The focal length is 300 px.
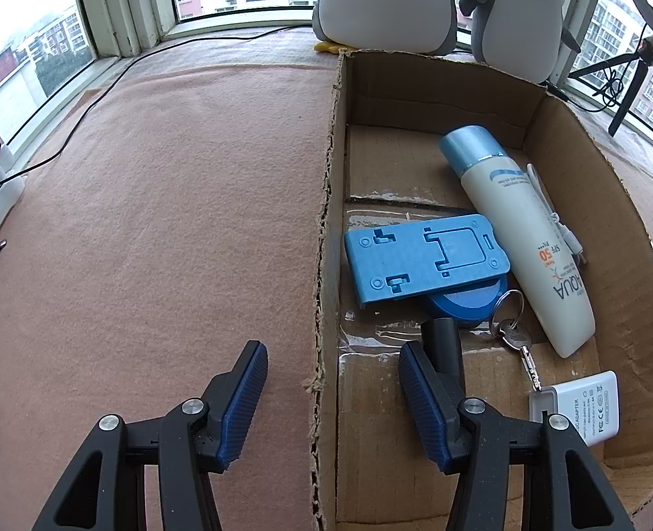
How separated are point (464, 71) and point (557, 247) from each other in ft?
0.439

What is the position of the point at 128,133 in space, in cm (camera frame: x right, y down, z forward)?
(-18.8, -12.5, 22.1)

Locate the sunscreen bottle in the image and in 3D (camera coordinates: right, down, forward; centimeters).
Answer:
(518, 232), at (9.6, -1.7, 13.0)

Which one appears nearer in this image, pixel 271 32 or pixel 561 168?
pixel 561 168

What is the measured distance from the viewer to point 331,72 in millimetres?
263

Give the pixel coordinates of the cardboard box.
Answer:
(626, 208)

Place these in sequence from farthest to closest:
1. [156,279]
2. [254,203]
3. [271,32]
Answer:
[271,32], [254,203], [156,279]

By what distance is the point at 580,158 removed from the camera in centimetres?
14.1

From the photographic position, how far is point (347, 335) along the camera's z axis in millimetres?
131

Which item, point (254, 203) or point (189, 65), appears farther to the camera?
point (189, 65)

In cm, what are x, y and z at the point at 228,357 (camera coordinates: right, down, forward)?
(-4.5, 4.2, 13.0)

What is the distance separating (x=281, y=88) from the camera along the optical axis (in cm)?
24.5

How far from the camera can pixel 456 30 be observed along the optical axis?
263 millimetres

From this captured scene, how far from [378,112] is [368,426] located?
198mm

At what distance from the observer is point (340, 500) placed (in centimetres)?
9.6

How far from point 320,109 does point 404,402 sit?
0.219 m

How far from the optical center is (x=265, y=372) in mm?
123

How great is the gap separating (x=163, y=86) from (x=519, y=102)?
356 millimetres

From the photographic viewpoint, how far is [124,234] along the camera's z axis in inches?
6.46
